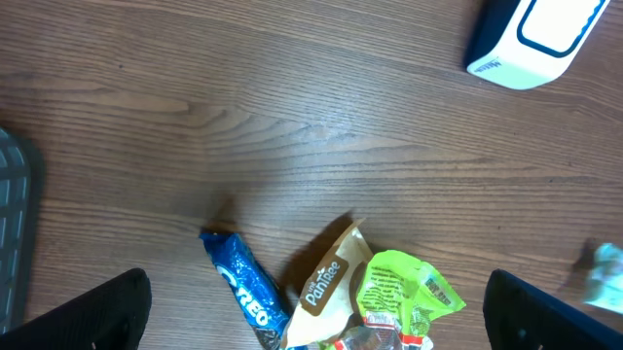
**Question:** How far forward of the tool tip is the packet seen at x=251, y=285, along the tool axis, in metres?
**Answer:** 0.173 m along the approach axis.

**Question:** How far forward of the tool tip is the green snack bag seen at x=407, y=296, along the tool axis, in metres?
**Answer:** 0.157 m along the approach axis.

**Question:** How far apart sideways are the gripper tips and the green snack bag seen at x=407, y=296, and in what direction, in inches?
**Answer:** From here, 3.7 in to the right.

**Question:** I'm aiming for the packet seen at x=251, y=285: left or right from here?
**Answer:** The answer is left.

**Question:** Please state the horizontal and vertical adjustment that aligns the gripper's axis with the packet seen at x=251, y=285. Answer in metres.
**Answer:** Move the gripper 0.063 m to the left and 0.173 m down.

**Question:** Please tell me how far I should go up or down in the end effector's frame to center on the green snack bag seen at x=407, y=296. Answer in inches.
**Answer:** You'd move 6.7 in down.

